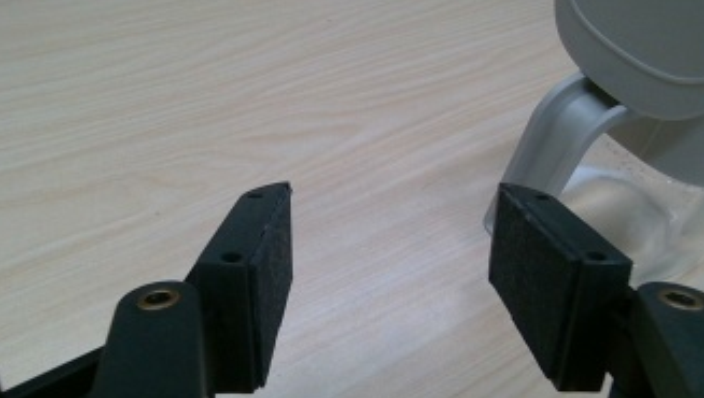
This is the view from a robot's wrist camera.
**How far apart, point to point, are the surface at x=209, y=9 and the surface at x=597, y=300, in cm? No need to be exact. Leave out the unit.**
37

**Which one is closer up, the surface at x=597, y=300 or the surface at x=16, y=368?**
surface at x=597, y=300

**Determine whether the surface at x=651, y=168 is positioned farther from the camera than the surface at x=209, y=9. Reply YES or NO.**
NO

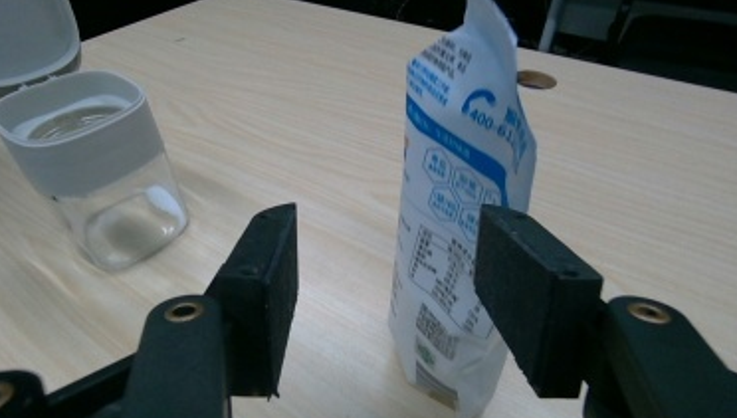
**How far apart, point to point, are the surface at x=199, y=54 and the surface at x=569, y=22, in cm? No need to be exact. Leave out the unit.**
145

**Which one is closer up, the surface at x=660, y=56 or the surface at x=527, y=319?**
surface at x=527, y=319

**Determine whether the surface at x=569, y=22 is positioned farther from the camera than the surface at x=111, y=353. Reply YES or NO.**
YES

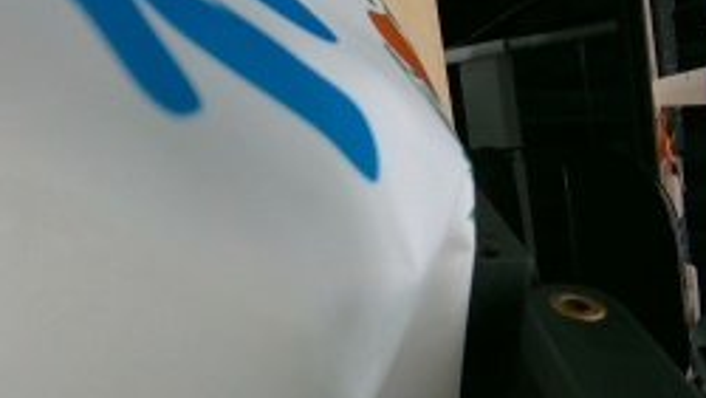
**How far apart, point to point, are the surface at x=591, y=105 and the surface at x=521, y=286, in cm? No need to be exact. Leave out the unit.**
166

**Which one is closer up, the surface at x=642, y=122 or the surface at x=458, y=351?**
surface at x=458, y=351

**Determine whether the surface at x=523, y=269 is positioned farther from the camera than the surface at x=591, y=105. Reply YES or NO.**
NO

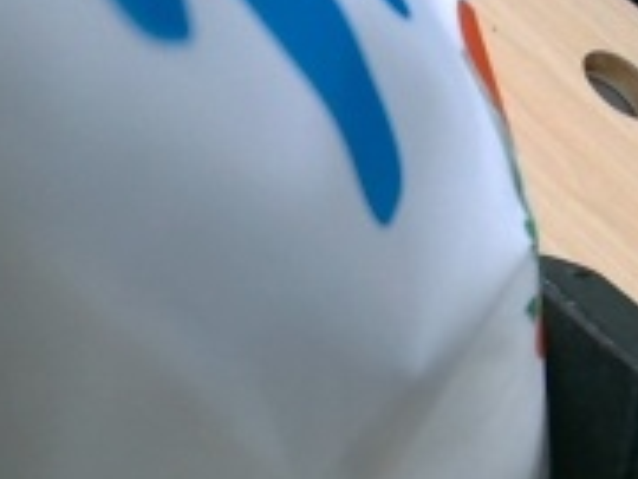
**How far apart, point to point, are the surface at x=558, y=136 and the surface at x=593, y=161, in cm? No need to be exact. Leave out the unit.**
2

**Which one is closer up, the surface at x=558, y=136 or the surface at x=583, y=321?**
surface at x=583, y=321

